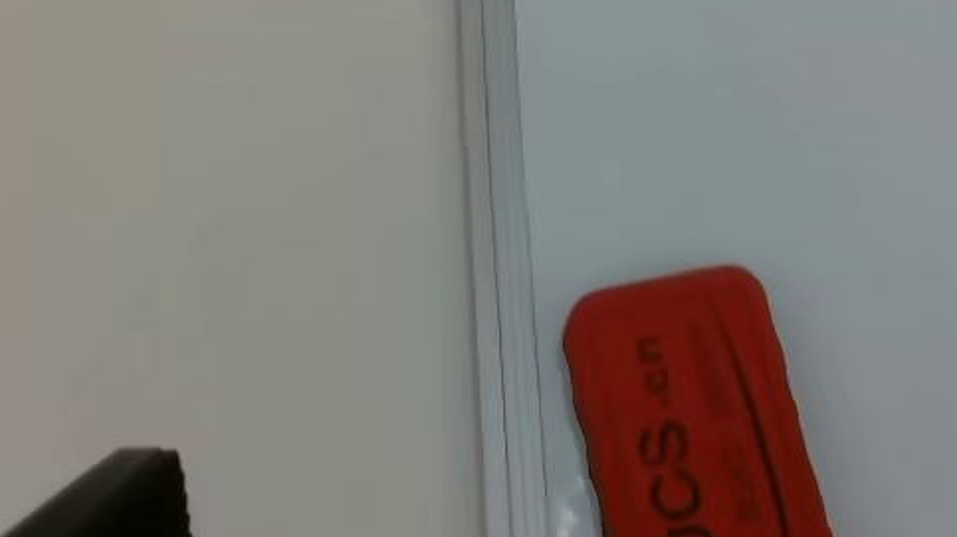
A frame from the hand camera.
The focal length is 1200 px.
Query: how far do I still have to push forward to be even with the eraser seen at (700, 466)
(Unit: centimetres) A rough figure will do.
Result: It's 15 cm.
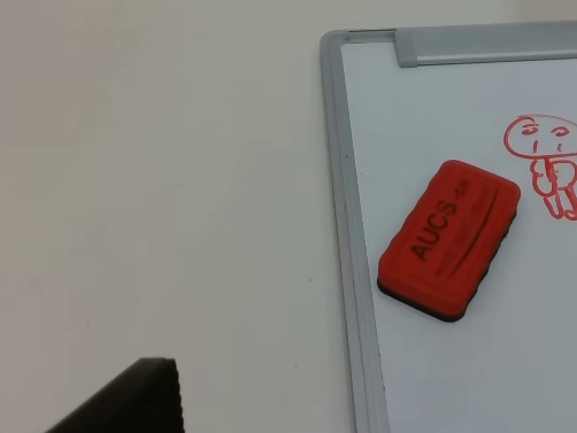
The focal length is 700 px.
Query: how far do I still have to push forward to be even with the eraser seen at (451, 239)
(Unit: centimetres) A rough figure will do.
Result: It's 29 cm.
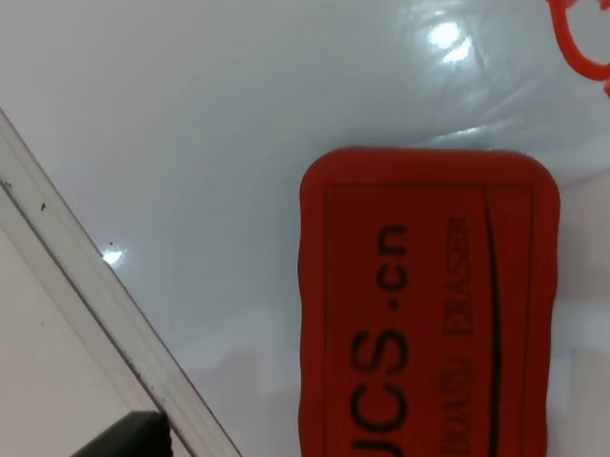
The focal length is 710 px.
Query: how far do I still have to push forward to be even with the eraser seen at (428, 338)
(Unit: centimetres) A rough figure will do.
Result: It's 4 cm.
